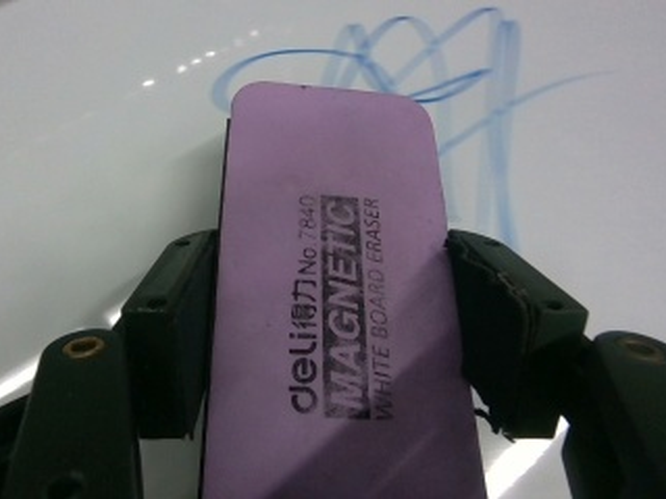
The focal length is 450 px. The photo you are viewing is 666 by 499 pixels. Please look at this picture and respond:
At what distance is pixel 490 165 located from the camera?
14.9 centimetres

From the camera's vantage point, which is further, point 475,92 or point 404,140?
point 475,92

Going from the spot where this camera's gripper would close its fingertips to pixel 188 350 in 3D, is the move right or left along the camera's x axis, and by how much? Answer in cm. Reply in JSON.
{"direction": "left", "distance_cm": 2.1}

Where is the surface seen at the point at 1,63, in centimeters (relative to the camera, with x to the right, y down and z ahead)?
(-10.6, -6.0, 13.4)

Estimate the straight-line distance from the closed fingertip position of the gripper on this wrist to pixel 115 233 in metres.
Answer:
0.06

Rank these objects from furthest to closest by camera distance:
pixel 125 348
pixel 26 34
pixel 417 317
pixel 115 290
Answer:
1. pixel 26 34
2. pixel 115 290
3. pixel 417 317
4. pixel 125 348

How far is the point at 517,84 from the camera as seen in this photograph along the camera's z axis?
0.17 metres

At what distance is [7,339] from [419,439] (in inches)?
3.89

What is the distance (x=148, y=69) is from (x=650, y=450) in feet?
0.51

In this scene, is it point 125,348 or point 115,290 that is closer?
point 125,348

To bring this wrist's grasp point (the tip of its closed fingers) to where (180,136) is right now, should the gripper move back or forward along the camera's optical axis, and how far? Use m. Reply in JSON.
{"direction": "forward", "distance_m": 0.021}

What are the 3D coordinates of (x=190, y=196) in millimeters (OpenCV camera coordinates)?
(-41, -15, 127)

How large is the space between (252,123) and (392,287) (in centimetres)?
4.5

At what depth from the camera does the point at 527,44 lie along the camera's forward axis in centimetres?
17.5

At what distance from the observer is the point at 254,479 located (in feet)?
0.23

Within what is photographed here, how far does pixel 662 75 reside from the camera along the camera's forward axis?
0.18 metres

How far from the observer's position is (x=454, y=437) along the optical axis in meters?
0.08

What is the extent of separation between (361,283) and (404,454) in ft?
0.10

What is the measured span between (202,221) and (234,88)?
0.162ft

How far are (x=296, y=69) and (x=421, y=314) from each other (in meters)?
0.10

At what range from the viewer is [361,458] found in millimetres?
74

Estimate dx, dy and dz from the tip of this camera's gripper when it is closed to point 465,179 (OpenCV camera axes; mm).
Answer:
(42, -29, 32)

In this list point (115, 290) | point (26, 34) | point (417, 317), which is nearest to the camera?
point (417, 317)

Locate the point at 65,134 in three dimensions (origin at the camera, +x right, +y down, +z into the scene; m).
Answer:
(-0.080, -0.035, 0.128)

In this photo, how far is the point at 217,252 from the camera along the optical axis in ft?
0.28

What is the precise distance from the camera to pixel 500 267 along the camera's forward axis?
0.262 feet

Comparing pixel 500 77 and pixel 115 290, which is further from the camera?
pixel 500 77
